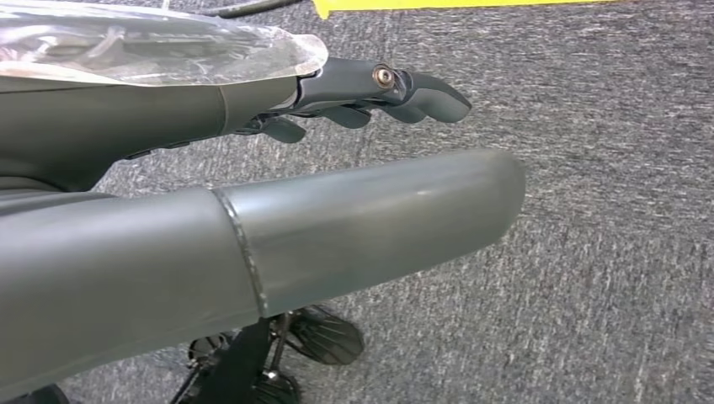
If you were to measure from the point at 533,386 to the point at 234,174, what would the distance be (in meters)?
0.690

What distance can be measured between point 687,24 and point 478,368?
2.172 ft

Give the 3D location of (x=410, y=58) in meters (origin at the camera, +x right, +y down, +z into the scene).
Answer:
(0.097, -0.276, 0.679)

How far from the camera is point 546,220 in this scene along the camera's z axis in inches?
24.64

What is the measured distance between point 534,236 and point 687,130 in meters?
0.290

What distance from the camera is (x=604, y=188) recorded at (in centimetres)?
60.7

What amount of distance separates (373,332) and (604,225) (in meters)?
0.446

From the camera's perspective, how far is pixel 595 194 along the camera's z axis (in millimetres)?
610

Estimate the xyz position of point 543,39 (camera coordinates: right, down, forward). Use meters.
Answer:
(0.321, -0.289, 0.625)

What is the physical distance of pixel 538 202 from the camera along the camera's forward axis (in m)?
0.630

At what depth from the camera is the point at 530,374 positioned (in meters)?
0.627

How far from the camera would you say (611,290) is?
60.3 cm

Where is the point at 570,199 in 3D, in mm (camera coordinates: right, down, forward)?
(363, -9, 619)

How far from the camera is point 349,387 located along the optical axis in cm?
69.9

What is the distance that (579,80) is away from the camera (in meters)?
0.615

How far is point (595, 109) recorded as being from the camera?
61.1 cm

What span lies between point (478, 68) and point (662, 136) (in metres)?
0.318

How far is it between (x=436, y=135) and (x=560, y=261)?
30.6 cm
